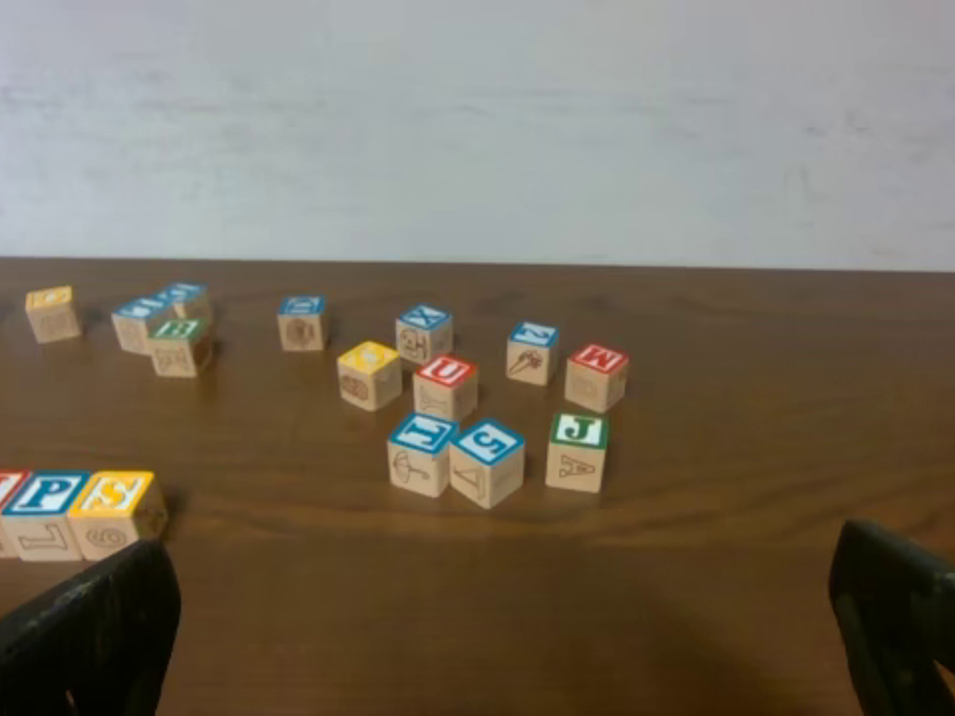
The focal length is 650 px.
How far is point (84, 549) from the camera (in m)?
0.303
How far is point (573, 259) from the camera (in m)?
0.628
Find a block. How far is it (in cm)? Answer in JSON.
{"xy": [488, 450], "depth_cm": 33.7}
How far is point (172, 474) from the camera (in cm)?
36.3
